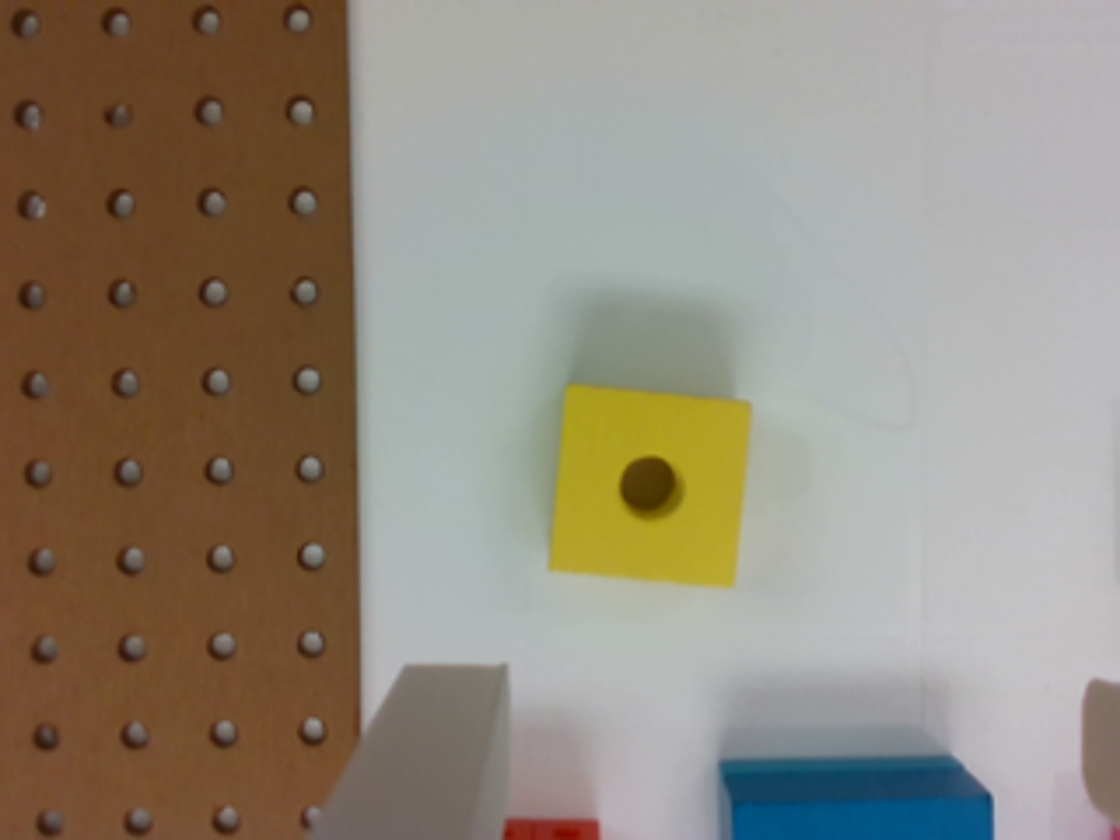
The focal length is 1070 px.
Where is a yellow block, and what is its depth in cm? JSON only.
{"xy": [652, 481], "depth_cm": 29.1}
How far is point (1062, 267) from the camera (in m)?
0.303
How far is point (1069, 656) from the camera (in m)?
0.302
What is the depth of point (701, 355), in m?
0.303
